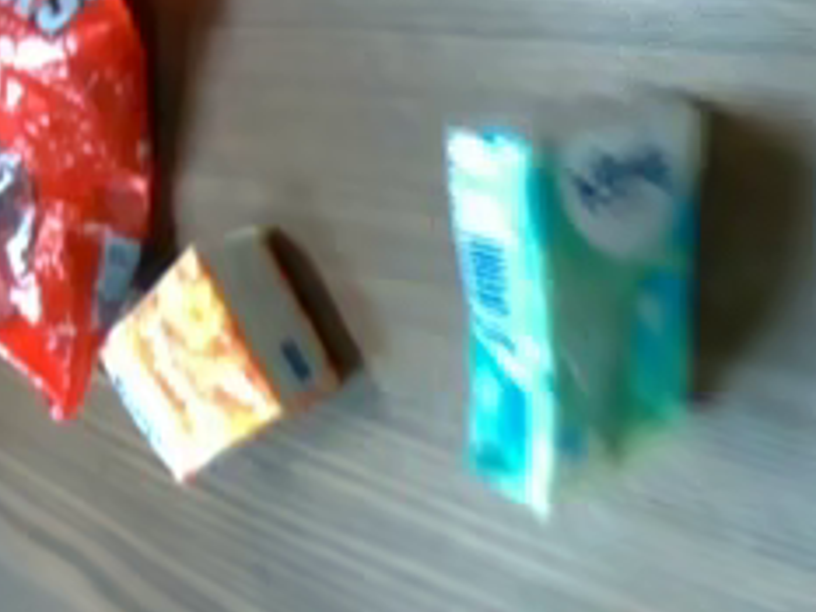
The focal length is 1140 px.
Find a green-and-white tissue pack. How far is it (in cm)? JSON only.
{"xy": [576, 180], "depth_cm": 20.4}
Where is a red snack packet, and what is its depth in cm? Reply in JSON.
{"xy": [22, 145], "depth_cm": 33.3}
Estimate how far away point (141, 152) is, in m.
0.342
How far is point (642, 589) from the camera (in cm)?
28.3
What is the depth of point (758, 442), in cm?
24.9
